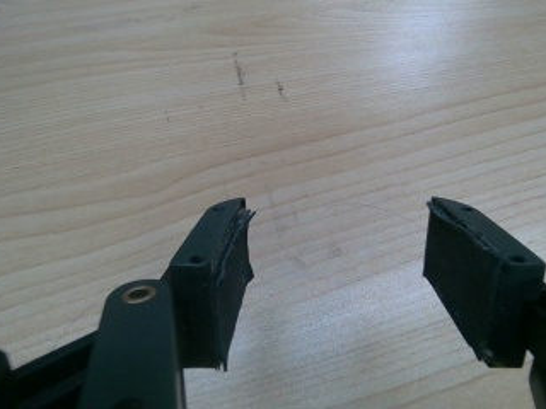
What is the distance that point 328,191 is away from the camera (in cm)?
17.3

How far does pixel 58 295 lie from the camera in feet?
0.51

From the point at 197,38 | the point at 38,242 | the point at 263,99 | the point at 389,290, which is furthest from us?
the point at 197,38

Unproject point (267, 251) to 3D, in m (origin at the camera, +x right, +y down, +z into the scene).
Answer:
(-0.002, 0.020, 0.160)

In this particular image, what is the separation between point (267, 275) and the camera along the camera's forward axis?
154mm

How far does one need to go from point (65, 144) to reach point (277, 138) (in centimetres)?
10.9

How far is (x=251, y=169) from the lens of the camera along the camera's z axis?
0.18 m

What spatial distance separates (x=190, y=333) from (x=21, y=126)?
188 millimetres

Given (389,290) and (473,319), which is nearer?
(473,319)

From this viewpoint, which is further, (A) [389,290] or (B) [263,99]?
(B) [263,99]

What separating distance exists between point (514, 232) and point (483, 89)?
0.297 ft

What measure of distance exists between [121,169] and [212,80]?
0.07 metres

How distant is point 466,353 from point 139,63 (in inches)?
8.94

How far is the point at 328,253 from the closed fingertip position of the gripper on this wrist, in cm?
4.7

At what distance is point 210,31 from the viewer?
239 mm

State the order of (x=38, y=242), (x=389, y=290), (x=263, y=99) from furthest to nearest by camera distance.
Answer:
1. (x=263, y=99)
2. (x=38, y=242)
3. (x=389, y=290)

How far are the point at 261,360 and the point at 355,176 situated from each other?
0.09 m

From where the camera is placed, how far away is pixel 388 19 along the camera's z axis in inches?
9.30

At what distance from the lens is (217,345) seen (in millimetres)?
76

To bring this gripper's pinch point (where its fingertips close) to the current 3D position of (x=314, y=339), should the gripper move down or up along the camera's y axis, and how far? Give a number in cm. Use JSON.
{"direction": "down", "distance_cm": 4.4}

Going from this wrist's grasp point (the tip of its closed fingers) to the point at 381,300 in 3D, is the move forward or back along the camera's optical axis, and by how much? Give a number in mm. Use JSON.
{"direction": "forward", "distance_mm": 33}

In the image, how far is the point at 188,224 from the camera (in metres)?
0.17

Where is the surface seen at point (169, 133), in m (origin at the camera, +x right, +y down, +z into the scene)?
(-0.053, -0.037, 0.197)

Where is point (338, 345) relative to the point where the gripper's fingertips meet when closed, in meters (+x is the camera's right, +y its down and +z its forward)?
(0.007, 0.046, 0.026)

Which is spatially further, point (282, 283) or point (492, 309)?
point (282, 283)

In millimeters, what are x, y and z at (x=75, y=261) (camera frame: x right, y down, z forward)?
(-84, 24, 163)

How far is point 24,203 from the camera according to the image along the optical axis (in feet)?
0.59
